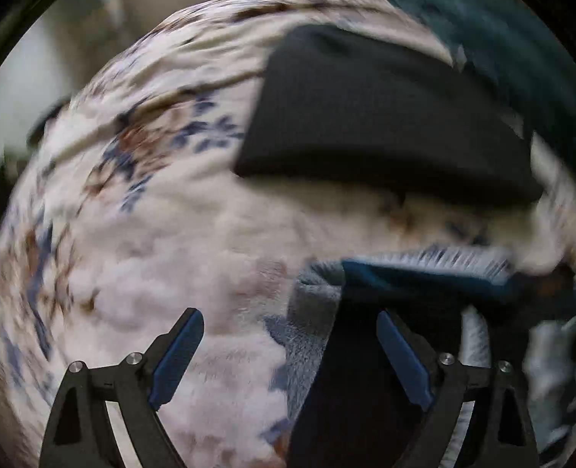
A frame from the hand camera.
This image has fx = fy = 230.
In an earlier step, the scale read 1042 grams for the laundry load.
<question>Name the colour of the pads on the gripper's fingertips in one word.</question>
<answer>Blue</answer>
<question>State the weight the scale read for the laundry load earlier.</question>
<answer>1042 grams</answer>
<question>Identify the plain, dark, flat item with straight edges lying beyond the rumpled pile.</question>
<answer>A folded piece of cloth</answer>
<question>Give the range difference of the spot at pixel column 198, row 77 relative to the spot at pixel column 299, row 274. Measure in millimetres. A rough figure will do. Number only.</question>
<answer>81</answer>
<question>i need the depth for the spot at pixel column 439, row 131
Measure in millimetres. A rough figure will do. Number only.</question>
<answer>140</answer>
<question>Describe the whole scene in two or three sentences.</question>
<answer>A two-fingered gripper with blue pads is held over pale fabric with a floral print. A dark piece of cloth, apparently folded, lies near the top, and a rumpled pile of dark and grey fabric lies below it. Parts of the background are blurred.</answer>
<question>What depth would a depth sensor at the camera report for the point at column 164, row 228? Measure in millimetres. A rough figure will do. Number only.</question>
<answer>164</answer>
